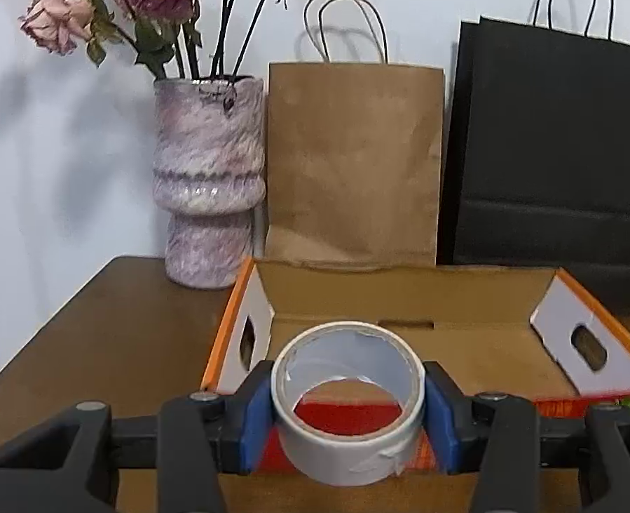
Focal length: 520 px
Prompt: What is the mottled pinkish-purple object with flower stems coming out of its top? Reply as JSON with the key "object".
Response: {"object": "vase"}

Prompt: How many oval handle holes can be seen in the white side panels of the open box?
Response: There are two oval handle holes.

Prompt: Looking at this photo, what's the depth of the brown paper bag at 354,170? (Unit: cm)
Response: 59.2cm.

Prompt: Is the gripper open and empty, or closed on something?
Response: The gripper is closed on a roll of white tape.

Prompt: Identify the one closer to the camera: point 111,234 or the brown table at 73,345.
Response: The brown table at 73,345.

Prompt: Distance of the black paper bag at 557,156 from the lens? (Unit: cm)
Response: 52.4cm.

